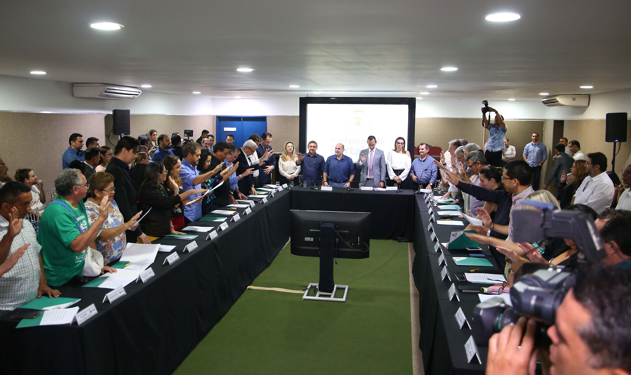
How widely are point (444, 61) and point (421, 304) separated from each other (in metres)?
2.41

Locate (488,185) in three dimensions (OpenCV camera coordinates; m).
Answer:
(1.42, -0.01, 3.60)

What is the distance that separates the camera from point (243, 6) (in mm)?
2291

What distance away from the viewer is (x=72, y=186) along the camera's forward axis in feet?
7.64

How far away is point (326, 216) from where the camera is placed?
12.1 feet

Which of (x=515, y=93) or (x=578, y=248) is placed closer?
(x=578, y=248)

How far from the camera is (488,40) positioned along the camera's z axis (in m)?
3.19

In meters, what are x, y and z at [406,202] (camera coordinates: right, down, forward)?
(1.29, 0.21, 6.18)

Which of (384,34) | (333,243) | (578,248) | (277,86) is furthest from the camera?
(277,86)

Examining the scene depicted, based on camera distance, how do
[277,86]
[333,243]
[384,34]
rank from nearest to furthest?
[384,34] → [333,243] → [277,86]

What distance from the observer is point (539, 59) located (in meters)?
4.11

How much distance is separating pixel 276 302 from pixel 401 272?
1606 millimetres

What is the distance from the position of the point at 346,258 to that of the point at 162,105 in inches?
325

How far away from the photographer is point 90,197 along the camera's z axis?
8.91 feet

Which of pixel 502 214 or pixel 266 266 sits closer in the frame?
pixel 502 214

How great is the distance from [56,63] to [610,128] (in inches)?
309

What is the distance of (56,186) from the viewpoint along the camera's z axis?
7.57 feet

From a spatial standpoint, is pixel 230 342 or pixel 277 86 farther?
pixel 277 86

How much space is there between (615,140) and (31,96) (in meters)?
9.18

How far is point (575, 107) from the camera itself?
32.5 ft

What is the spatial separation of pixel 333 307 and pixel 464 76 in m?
3.64

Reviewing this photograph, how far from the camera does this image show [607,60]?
4195 millimetres

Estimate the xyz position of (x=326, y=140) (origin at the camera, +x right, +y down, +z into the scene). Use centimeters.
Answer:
(22, -95, 895)
